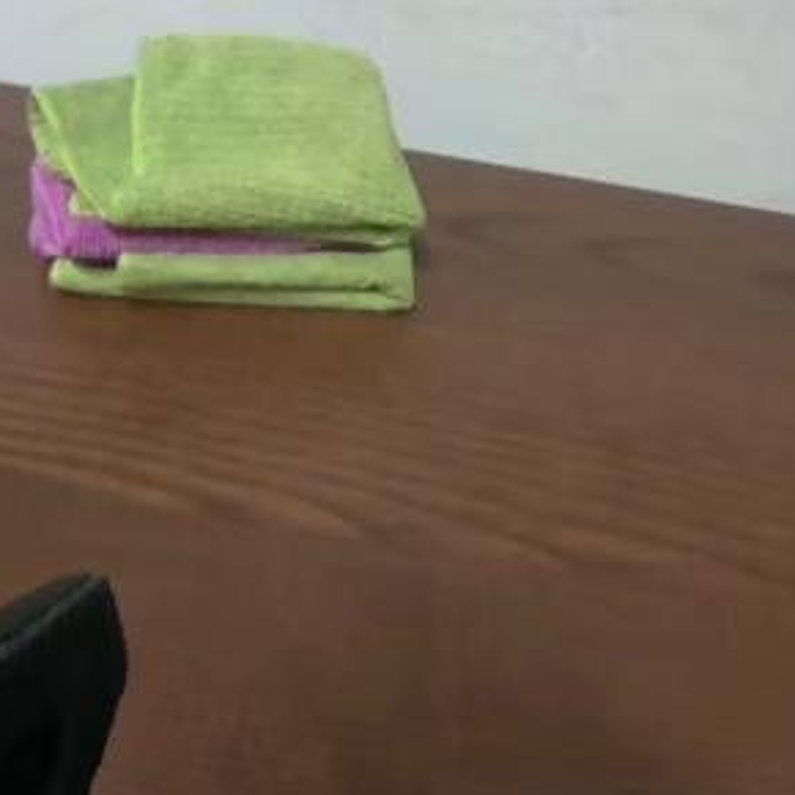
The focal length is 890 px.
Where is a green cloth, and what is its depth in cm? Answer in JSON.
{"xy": [349, 280], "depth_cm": 42.8}
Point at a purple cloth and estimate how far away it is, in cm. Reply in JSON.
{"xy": [69, 237], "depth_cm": 38.5}
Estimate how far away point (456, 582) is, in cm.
30.8
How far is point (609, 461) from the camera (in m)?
0.374
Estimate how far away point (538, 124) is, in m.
0.631
